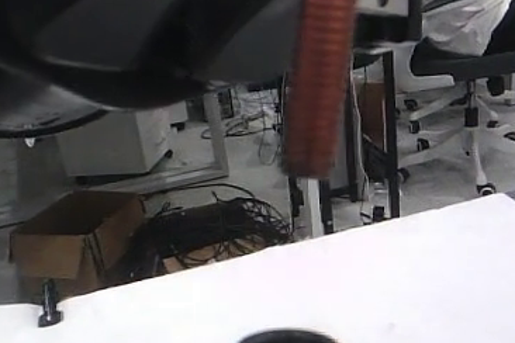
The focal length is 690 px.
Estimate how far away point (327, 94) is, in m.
0.104
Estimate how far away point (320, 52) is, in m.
0.103
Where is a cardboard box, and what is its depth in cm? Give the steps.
Location: (75, 242)
Edges: (10, 258), (136, 230)
Size in pixels = √((136 − 10)² + (258 − 230)²) = 129 px
Physical size ≈ 38.1 cm
Depth = focal length × physical size / size in pixels = 690 × 38.1 / 129 = 203.8 cm
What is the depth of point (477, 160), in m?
2.681
